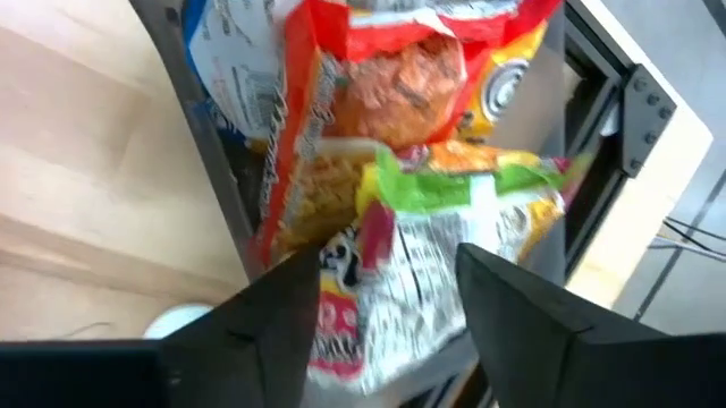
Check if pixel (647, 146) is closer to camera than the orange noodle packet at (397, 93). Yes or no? No
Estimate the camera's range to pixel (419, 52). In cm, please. 10.5 cm
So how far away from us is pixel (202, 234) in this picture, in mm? 189 mm
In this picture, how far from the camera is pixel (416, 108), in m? 0.111 m
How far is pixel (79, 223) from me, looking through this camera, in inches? 6.6 in
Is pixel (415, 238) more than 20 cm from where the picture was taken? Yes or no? No
